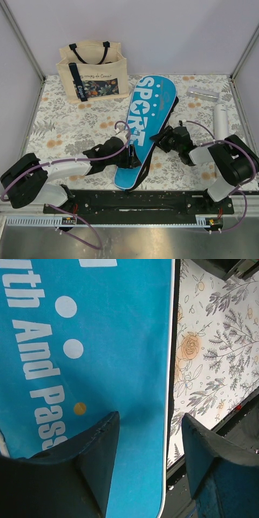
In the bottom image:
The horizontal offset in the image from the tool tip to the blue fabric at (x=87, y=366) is 1.5 in left.
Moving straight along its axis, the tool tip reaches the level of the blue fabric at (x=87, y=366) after 0.6 in.
